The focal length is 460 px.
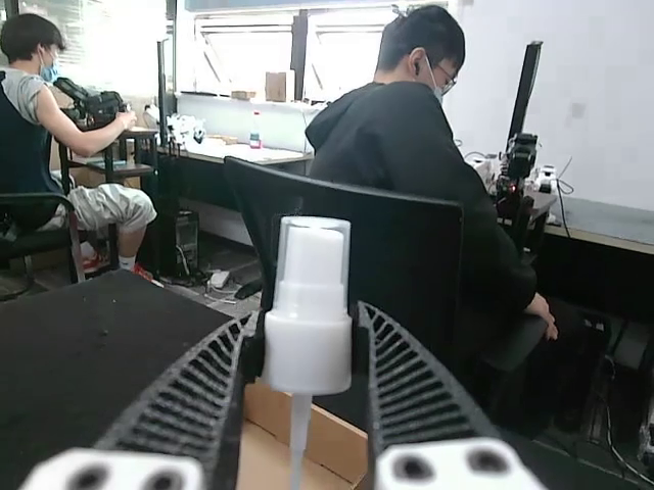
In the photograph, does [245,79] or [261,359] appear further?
[245,79]

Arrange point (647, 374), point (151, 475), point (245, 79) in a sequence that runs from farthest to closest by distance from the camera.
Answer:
point (245, 79) → point (647, 374) → point (151, 475)

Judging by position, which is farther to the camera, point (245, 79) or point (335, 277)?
point (245, 79)

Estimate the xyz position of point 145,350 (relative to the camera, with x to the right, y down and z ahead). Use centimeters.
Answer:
(-19.5, 12.3, 51.9)

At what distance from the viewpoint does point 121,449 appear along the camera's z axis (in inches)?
3.11

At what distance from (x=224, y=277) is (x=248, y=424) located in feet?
6.00

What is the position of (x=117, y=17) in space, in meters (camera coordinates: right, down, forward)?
(-1.101, -1.216, 2.516)

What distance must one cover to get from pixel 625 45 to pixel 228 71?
74.97 inches

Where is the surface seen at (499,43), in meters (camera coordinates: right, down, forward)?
(0.686, -0.758, 1.771)

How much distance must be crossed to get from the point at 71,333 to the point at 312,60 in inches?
82.46

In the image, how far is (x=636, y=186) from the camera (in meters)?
1.63

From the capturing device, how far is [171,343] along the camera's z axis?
1.755 feet

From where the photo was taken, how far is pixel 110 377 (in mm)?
473

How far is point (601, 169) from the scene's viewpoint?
1673 mm

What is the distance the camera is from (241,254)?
99.90 inches

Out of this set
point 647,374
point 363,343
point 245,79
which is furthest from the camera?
point 245,79

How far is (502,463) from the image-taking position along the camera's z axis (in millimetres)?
76

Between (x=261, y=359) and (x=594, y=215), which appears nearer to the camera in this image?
(x=261, y=359)

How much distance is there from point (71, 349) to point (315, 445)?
0.30 metres

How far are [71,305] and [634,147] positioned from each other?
179.2cm

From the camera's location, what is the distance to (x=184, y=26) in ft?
8.68

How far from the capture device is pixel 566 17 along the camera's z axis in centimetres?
163.9

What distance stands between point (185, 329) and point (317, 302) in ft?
1.58
